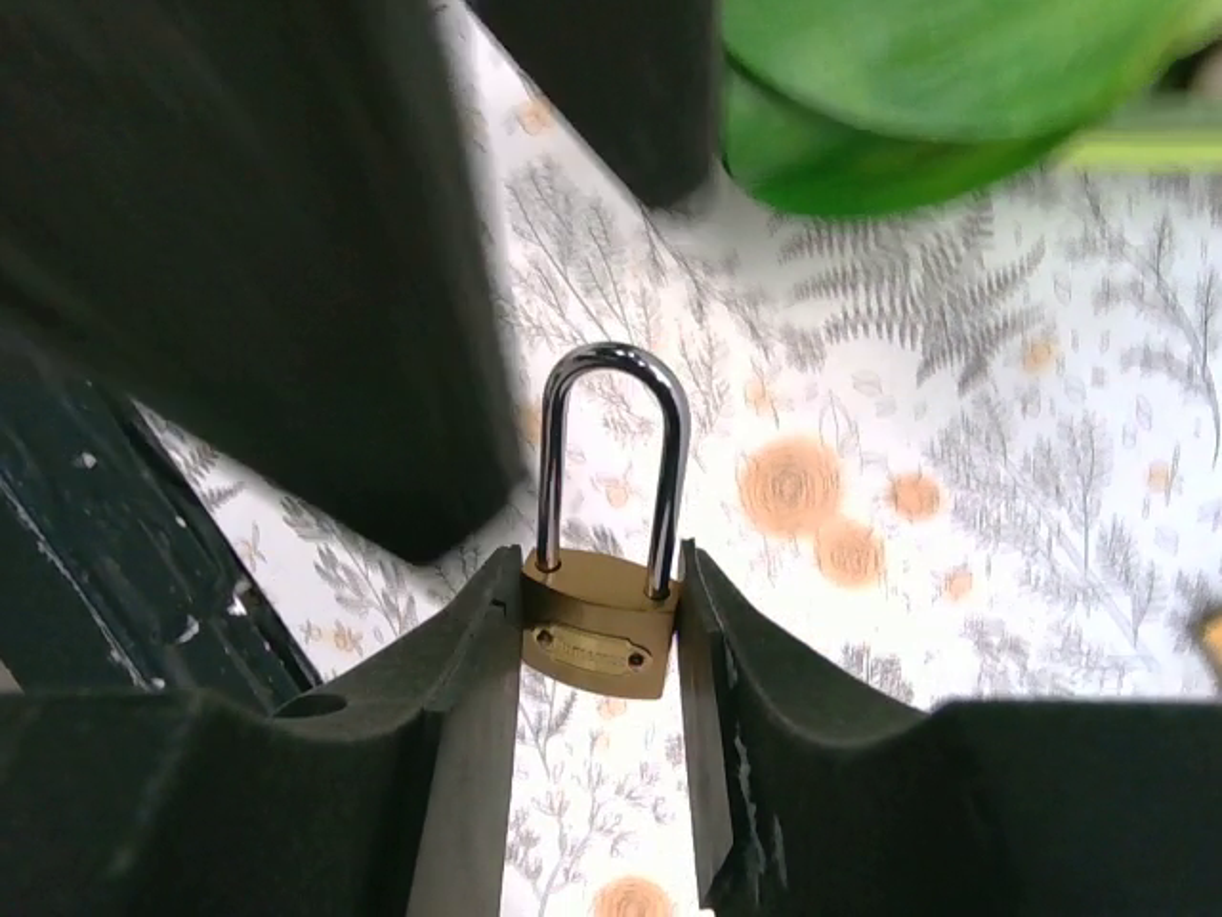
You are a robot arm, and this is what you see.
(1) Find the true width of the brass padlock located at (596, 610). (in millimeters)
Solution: 25 mm
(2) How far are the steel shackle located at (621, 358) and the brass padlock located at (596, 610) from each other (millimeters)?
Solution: 45 mm
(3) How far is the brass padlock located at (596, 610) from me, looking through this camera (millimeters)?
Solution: 133 mm
